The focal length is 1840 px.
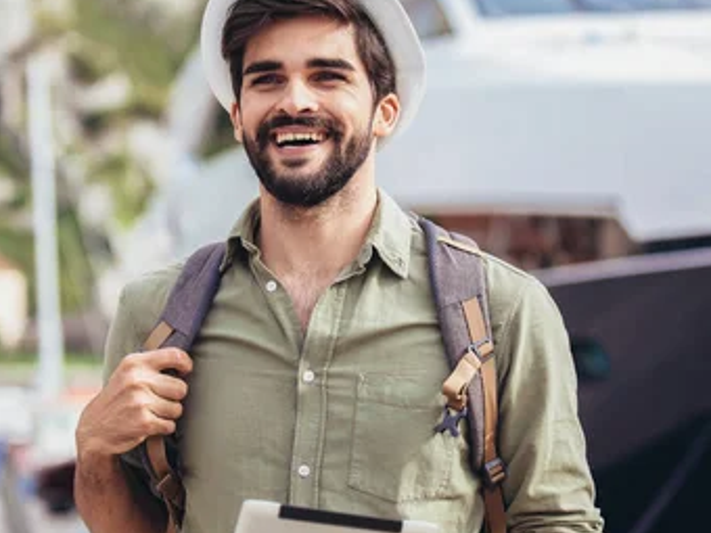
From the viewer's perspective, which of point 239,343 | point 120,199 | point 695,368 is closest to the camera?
point 239,343

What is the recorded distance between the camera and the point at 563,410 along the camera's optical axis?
2286 millimetres

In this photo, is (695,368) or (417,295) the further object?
(695,368)

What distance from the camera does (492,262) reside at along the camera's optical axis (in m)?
2.31

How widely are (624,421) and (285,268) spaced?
345 cm

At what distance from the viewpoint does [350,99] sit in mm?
2267

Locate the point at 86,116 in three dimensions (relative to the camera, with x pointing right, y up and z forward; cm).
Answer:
(-1149, 644, 7827)

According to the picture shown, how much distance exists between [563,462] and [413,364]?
0.23m

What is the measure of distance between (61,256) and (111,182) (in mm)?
5028

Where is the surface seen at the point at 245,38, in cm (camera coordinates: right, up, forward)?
(-14, 29, 232)

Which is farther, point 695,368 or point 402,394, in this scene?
point 695,368

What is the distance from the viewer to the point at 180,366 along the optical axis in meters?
2.23

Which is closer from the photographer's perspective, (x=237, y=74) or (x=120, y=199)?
(x=237, y=74)

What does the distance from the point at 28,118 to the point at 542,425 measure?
2959 inches

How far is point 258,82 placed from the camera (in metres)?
2.28

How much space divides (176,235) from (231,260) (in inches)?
400

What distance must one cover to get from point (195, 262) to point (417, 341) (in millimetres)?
338

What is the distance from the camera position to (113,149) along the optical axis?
257ft

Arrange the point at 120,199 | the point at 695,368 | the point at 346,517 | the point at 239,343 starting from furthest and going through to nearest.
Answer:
the point at 120,199 → the point at 695,368 → the point at 239,343 → the point at 346,517

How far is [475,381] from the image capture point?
2207mm

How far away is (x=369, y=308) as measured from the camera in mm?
2270

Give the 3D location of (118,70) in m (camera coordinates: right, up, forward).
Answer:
(-10.24, 8.48, 78.99)

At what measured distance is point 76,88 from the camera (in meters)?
77.9
